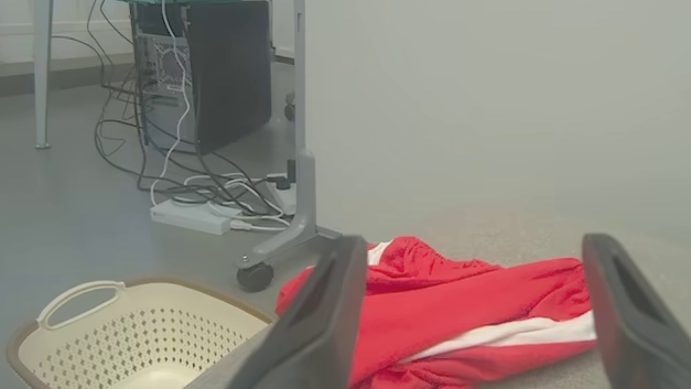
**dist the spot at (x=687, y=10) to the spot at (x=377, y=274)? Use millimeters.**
~594 millimeters

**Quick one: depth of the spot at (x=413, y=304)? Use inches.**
~12.4 inches

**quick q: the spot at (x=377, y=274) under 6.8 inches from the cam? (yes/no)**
No

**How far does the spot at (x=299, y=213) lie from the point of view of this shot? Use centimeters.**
~115.5 centimeters

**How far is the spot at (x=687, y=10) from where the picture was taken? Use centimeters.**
~63.7 centimeters

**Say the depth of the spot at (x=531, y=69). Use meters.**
~0.790 meters

